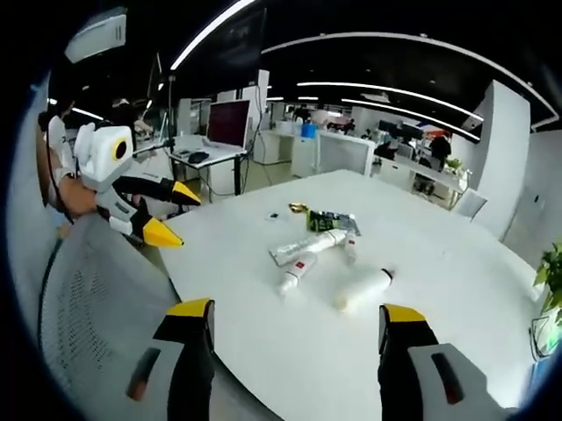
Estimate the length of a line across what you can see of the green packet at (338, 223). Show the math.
Real size ~ 15.8 cm
Endpoints: (306, 220), (356, 225)
Apparent size = sqrt((356 - 306)**2 + (225 - 220)**2) = 50 px
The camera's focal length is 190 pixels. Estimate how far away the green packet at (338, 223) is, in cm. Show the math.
Depth = focal length * real size / apparent size = 190 * 15.8 / 50 = 60.0 cm
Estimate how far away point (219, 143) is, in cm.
83.2
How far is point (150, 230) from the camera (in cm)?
15.7
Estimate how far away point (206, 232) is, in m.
0.456
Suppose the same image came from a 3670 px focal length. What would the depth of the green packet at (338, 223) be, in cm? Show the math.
Depth = focal length * real size / apparent size = 3670 * 15.8 / 50 = 1159.7 cm
